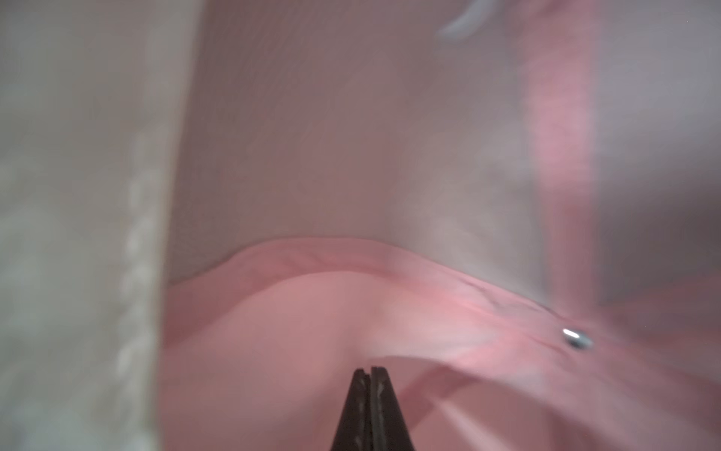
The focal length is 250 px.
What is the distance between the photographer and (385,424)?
0.07m

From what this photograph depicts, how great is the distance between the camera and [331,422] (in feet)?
0.54

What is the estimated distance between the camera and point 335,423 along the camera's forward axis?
0.16 metres

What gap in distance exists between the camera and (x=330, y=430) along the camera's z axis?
16.2cm
